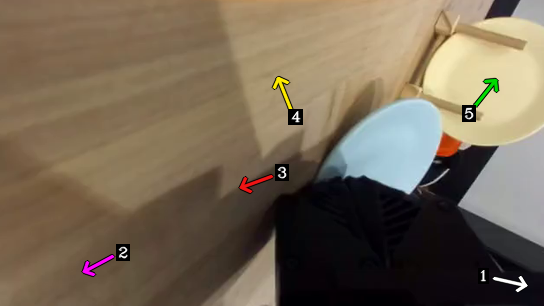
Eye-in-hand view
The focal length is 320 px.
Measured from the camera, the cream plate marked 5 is two hundred ninety millimetres away.
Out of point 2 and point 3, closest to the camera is point 2.
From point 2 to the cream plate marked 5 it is three hundred forty-three millimetres.
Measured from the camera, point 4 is ninety-nine millimetres away.
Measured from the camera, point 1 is one hundred four millimetres away.
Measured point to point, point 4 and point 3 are forty-one millimetres apart.
